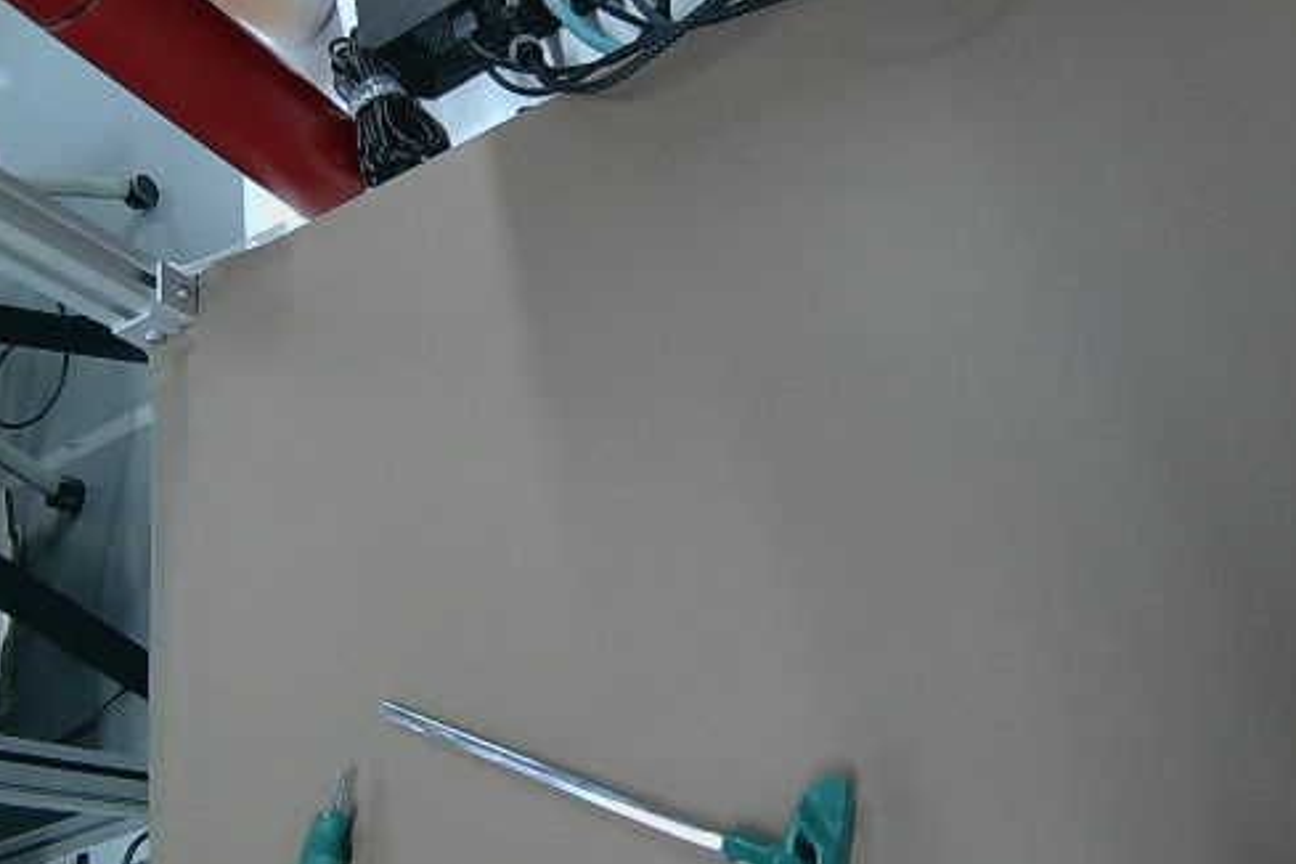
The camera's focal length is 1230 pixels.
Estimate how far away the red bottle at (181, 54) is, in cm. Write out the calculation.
Actual span ≈ 6.0 cm
Opposite edges: (144, 99), (219, 10)
Apparent span = √((219 - 144)² + (99 - 10)²) = 116 px
Depth = focal length × actual span / apparent span = 1230 × 6.0 / 116 = 63.6 cm
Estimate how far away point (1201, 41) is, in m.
0.433
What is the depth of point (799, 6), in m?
0.529
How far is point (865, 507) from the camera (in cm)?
42.6
